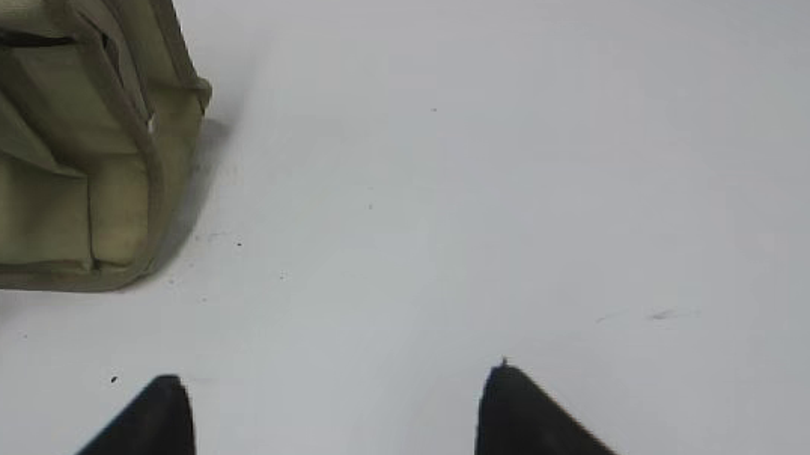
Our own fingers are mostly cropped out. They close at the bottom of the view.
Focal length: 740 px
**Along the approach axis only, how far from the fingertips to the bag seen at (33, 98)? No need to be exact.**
26 centimeters.

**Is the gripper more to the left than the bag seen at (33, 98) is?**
No.

